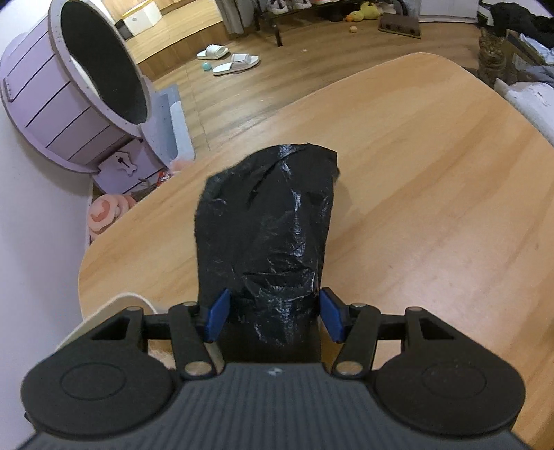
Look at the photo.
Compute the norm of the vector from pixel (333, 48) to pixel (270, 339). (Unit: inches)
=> 57.6 in.
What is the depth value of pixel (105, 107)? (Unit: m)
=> 0.588 m.
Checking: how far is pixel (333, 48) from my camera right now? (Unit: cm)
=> 109.7 cm.
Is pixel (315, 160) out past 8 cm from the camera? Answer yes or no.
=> Yes.
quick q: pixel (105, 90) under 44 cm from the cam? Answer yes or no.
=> No.
